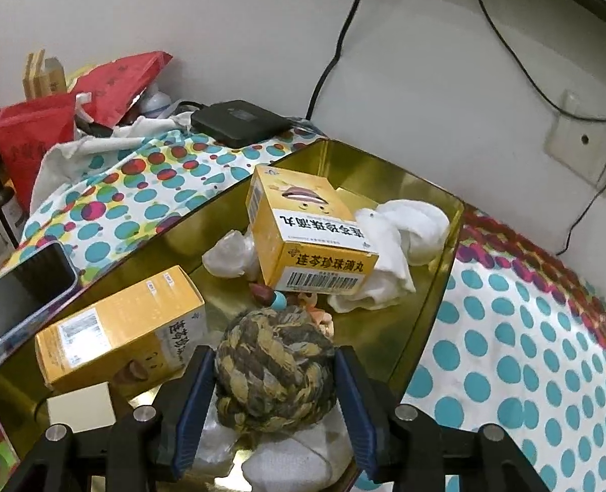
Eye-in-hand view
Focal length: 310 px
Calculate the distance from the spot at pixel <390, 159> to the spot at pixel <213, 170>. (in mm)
Around 223 millimeters

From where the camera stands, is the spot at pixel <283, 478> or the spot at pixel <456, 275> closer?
The spot at pixel <283, 478>

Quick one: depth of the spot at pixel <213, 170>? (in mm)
Around 334 millimeters

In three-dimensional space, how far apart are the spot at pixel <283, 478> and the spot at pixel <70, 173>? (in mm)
Around 413 millimeters

